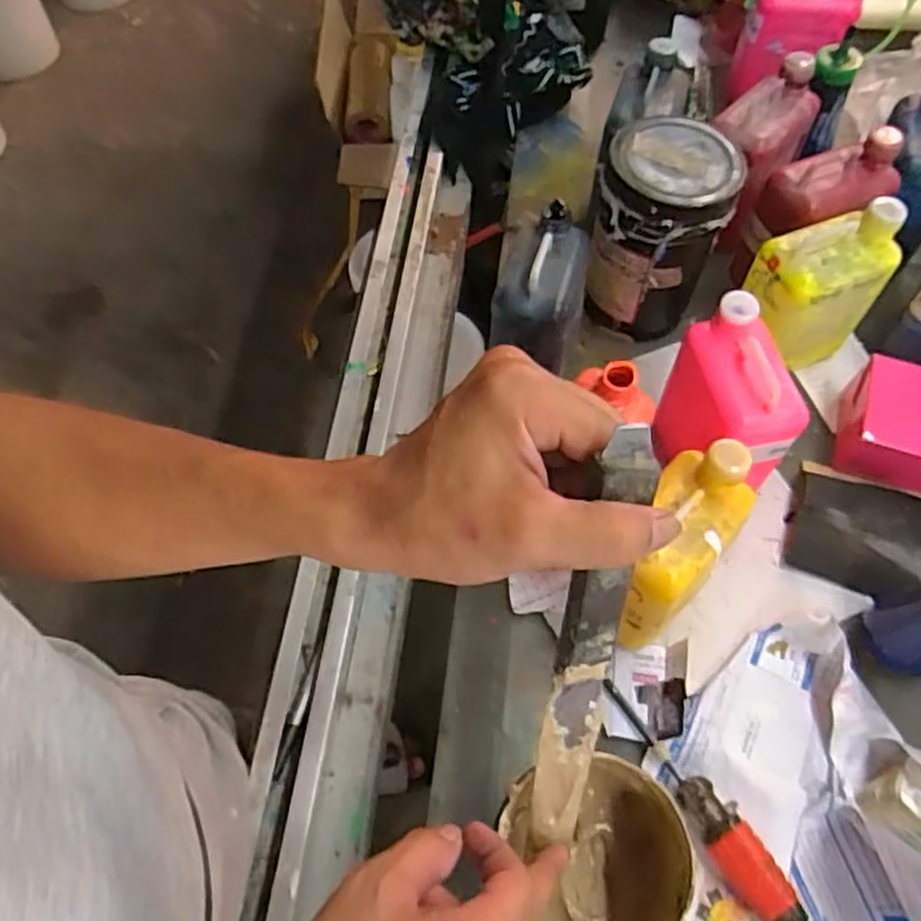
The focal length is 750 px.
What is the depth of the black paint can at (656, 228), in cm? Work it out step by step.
Edge pixels: (696, 120), (604, 326)
Actual size ≈ 20.3 cm
Size in pixels = √((696 - 604)² + (326 - 120)²) = 226 px
Distance = focal length × actual size / size in pixels = 750 × 20.3 / 226 = 67.4 cm
